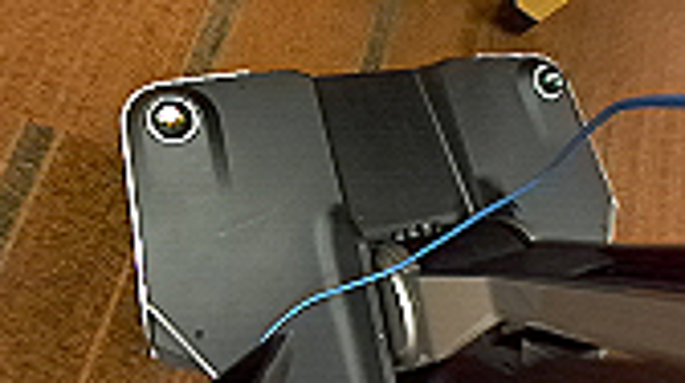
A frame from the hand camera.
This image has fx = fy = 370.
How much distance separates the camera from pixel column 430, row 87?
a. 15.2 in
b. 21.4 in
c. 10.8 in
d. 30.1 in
b. 21.4 in

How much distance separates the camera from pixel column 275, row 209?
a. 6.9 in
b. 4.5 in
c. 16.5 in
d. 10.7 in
c. 16.5 in

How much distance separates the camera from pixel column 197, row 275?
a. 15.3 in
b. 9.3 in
a. 15.3 in

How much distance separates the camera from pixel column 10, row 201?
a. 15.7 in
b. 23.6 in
b. 23.6 in

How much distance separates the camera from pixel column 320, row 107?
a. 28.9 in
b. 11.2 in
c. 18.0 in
c. 18.0 in

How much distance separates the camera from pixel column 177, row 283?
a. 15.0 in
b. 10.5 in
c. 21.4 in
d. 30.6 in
a. 15.0 in

